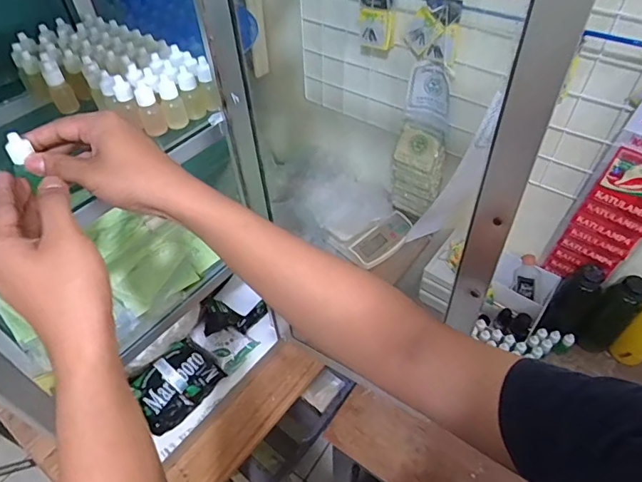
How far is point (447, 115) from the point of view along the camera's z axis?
0.80 m

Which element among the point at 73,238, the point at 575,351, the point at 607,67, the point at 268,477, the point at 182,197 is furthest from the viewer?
the point at 268,477

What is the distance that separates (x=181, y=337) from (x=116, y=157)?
1.451 ft

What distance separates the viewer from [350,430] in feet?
2.63

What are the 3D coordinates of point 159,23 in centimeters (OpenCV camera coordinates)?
(-18.9, -25.4, 53.6)

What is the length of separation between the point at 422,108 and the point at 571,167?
263 millimetres

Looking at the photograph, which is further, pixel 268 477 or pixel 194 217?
pixel 268 477

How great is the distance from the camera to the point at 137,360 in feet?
2.27

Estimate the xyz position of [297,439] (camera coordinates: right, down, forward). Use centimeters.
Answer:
(-5.9, 49.7, 114.6)

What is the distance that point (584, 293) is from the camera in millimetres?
793

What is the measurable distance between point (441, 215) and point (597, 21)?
14.97 inches

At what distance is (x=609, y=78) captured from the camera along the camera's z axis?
25.11 inches

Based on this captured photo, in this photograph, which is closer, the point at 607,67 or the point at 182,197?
the point at 182,197

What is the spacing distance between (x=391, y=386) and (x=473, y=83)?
1.851 feet

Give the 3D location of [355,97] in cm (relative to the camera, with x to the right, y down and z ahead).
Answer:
(6.7, -28.3, 90.4)

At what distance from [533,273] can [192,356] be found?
0.65 metres

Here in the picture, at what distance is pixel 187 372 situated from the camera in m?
0.69

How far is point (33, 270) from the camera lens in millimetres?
301

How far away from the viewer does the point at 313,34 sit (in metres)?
0.87

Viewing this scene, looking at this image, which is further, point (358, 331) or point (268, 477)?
point (268, 477)

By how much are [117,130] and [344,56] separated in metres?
0.59

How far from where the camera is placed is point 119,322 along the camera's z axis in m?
0.57

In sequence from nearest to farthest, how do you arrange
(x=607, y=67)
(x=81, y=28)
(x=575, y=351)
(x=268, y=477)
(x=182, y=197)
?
(x=182, y=197), (x=81, y=28), (x=607, y=67), (x=575, y=351), (x=268, y=477)
